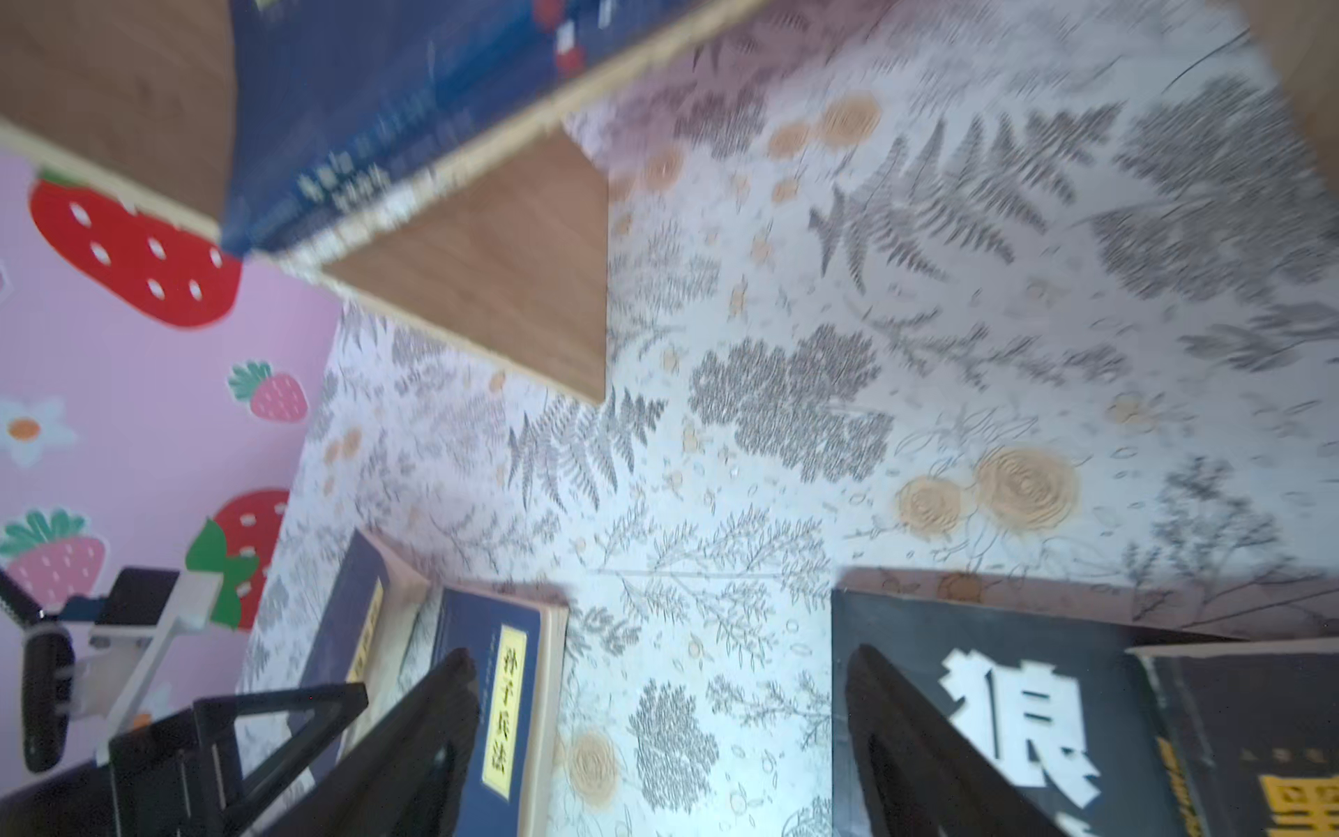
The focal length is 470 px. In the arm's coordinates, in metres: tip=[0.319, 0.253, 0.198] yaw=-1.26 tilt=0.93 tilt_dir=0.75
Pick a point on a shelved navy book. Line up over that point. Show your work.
Shelved navy book: at (369, 85)
Where the gripper would land: (834, 630)
Offset right in the picture ~ -0.070 m
Offset up in the picture ~ 0.142 m
Picture right, in the arm's axes = (cos(yaw), sin(yaw)) = (cos(-1.26), sin(-1.26)) = (0.306, -0.952)
Picture up, in the arm's axes = (-sin(yaw), cos(yaw)) = (0.952, 0.306)
Move = offset right * picture right + offset up * picture up = -0.070 * (0.306, -0.952) + 0.142 * (0.952, 0.306) = (0.114, 0.110) m
Goal = tip + move = (0.319, 0.253) + (0.114, 0.110) = (0.433, 0.363) m
Length of the move = sqrt(0.114**2 + 0.110**2) = 0.158 m
Lined up to begin with (within 0.02 m)? 0.158 >= 0.02, so no
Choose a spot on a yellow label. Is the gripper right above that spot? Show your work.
Yellow label: at (509, 672)
Where the gripper would land: (834, 630)
Offset right in the picture ~ -0.222 m
Offset up in the picture ~ -0.034 m
Picture right, in the arm's axes = (cos(yaw), sin(yaw)) = (cos(-1.26), sin(-1.26)) = (0.306, -0.952)
Picture up, in the arm's axes = (-sin(yaw), cos(yaw)) = (0.952, 0.306)
Move = offset right * picture right + offset up * picture up = -0.222 * (0.306, -0.952) + (-0.034) * (0.952, 0.306) = (-0.100, 0.201) m
Goal = tip + move = (0.319, 0.253) + (-0.100, 0.201) = (0.219, 0.454) m
Length of the move = sqrt((-0.100)**2 + 0.201**2) = 0.225 m
Lined up (within 0.02 m)? 0.225 >= 0.02, so no
